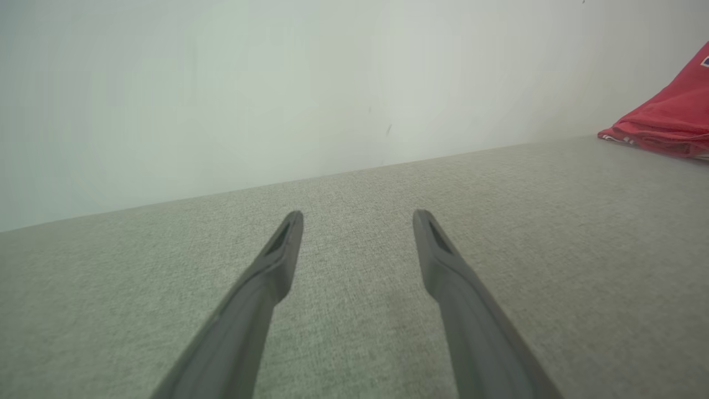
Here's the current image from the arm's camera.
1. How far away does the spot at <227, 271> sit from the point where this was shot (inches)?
6.0 in.
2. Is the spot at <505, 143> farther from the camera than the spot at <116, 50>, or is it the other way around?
The spot at <505, 143>.
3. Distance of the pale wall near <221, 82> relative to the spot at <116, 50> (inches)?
4.8 in.
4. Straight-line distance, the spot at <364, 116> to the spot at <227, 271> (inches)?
13.8 in.
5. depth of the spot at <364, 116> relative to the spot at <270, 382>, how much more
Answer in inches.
13.2 in.
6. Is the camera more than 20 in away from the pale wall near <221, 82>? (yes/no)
No.
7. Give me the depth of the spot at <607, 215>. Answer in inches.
7.2 in.
